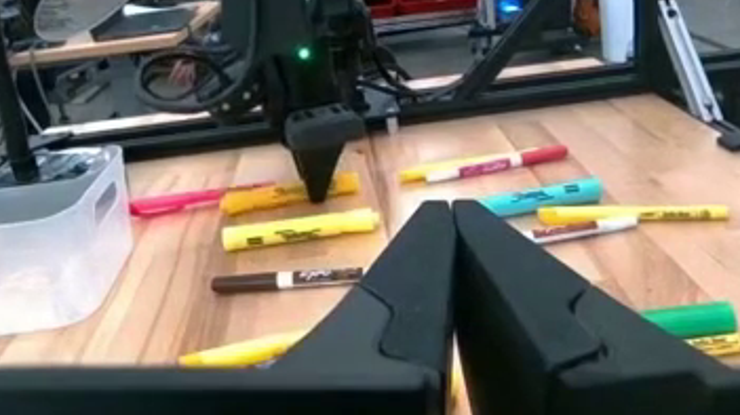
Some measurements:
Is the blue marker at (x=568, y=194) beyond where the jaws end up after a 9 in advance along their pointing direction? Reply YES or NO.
YES

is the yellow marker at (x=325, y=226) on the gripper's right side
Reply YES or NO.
NO

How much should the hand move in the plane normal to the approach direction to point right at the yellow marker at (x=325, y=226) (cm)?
left: 6.4 cm / down: 20.4 cm

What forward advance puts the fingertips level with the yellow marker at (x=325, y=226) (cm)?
approx. 37.3 cm

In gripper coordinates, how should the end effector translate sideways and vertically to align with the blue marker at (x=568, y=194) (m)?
right: 0.125 m / down: 0.184 m

